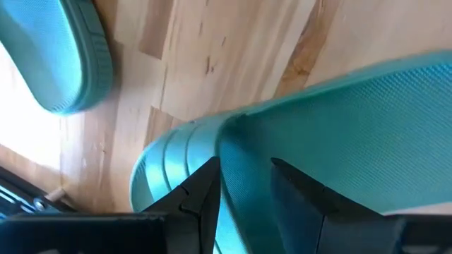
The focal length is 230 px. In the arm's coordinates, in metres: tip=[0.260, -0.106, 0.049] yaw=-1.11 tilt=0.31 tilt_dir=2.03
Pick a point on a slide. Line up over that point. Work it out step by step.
Slide: pixel (244, 177)
Where the gripper would land: (264, 137)
Offset right in the picture ≈ -0.011 m
Offset up in the picture ≈ -0.029 m
Picture right, in the arm's axes = (cos(yaw), sin(yaw)) = (cos(-1.11), sin(-1.11)) = (0.445, -0.896)
Picture up, in the arm's axes = (-sin(yaw), cos(yaw)) = (0.896, 0.445)
Move = offset right * picture right + offset up * picture up = -0.011 * (0.445, -0.896) + (-0.029) * (0.896, 0.445) = (-0.031, -0.003) m
New position = tip + move = (0.260, -0.106) + (-0.031, -0.003) = (0.229, -0.109) m
Length of the move = sqrt((-0.031)^2 + (-0.003)^2) = 0.031 m
Lined up before moving (within 0.02 m)? 0.031 >= 0.02, so no
